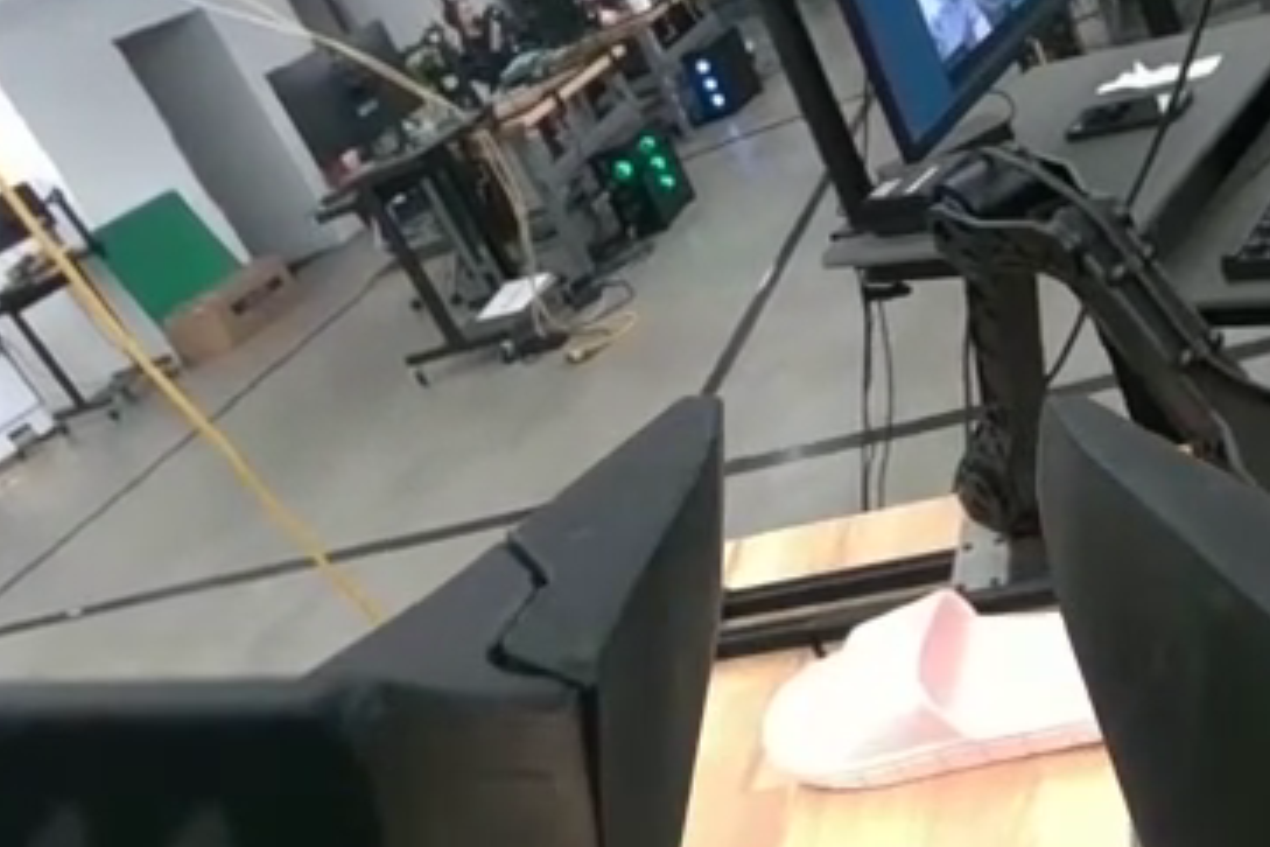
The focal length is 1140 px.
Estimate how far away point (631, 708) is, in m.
0.068
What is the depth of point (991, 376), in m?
0.823
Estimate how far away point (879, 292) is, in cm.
155.0
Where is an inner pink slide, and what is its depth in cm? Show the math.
Position in the image: (946, 691)
Endpoints: (905, 608), (938, 773)
Size in pixels = sqrt((938 - 905)^2 + (773 - 608)^2) = 168 px
Physical size ≈ 8.9 cm
Depth = focal length * physical size / size in pixels = 1140 * 8.9 / 168 = 60.4 cm
